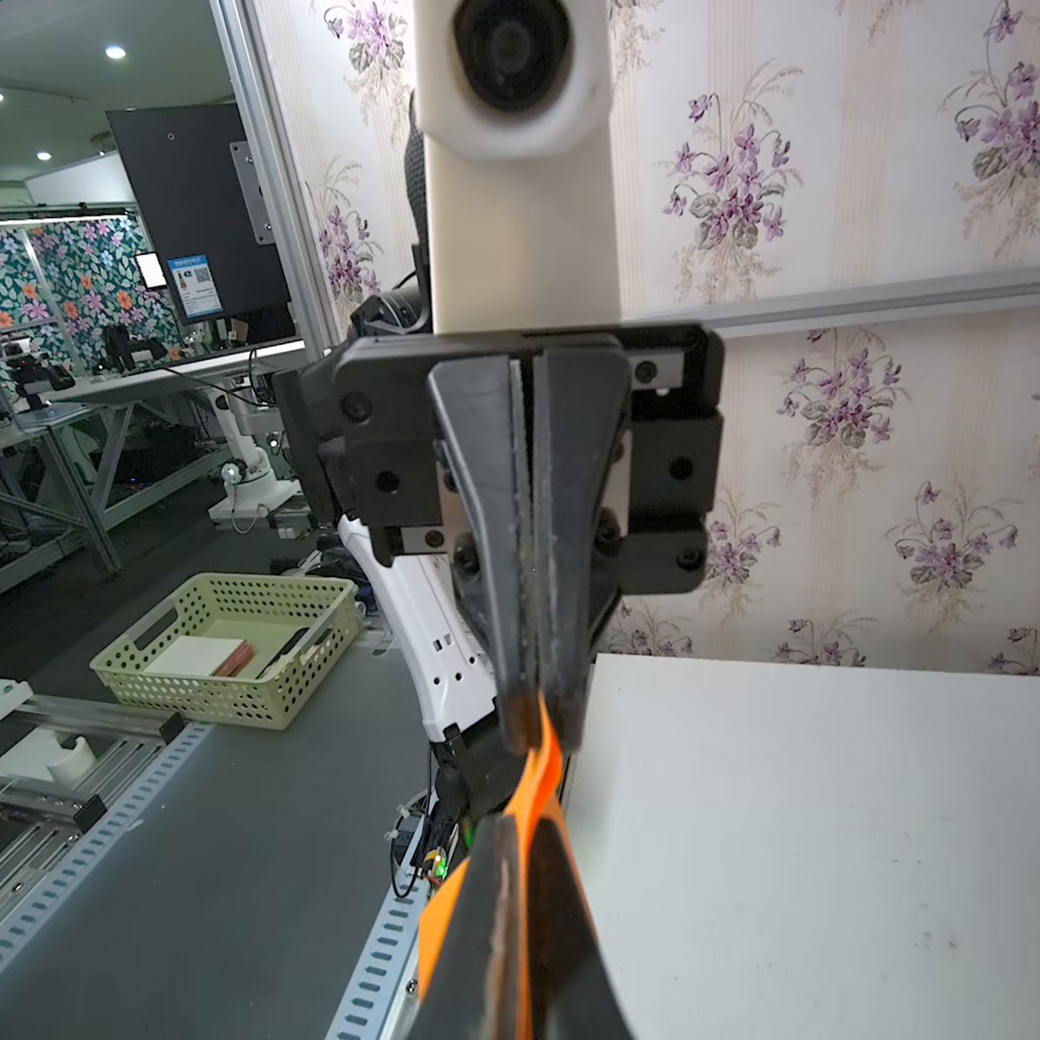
> Tell me the distance from the viewpoint to the pale green basket. I need it in cm.
It's roughly 92.4 cm from the lens.
> Would the pale green basket go between two walls 10 cm apart? (yes/no)
no
